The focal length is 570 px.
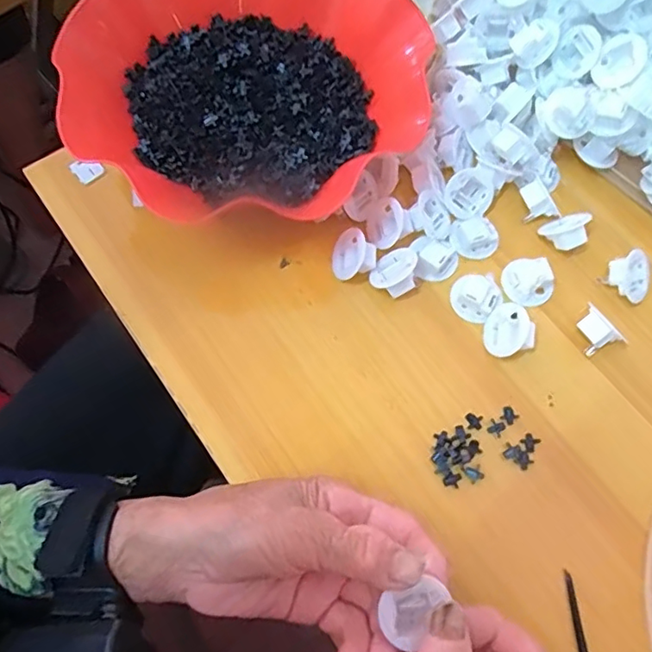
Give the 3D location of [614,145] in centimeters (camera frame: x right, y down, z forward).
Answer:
(18.8, -11.8, 36.9)

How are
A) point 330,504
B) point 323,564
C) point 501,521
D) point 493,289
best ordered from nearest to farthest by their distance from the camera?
point 323,564 → point 330,504 → point 501,521 → point 493,289

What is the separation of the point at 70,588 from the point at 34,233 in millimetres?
682

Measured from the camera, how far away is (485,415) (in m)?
0.332

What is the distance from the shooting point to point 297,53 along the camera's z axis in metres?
0.388

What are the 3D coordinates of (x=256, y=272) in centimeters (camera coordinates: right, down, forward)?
(-4.4, -3.4, 36.2)

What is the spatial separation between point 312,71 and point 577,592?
0.357 metres

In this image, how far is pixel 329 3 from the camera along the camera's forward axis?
1.252ft

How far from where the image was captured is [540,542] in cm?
30.9

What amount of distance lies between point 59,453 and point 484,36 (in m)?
0.402

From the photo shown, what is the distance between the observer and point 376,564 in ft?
0.801

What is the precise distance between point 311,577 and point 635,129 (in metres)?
0.328

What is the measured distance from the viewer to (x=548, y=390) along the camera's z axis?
340 millimetres

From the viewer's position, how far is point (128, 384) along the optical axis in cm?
39.6

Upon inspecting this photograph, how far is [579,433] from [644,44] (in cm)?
23.8

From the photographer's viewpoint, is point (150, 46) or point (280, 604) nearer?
point (280, 604)

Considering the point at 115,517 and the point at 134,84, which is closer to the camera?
the point at 115,517

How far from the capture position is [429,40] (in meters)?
0.349

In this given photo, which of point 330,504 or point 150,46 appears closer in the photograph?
point 330,504

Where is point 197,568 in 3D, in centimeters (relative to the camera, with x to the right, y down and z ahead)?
(-5.8, 11.0, 25.6)

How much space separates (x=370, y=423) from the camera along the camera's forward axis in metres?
0.333

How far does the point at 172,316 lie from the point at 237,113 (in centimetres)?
14.2

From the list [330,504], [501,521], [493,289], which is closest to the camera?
[330,504]
